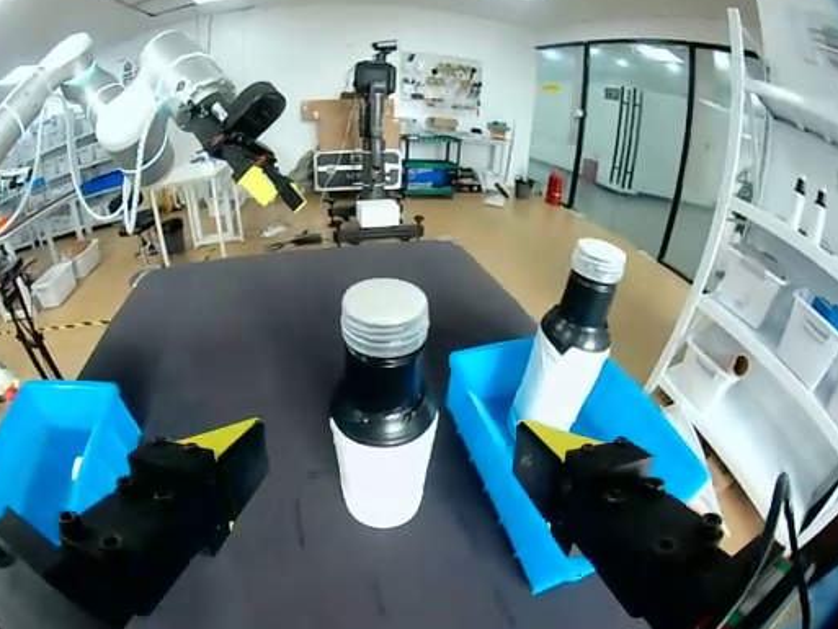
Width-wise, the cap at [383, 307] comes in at 0.04 m.
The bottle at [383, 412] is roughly 0.05 m across.
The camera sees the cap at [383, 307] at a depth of 0.15 m.
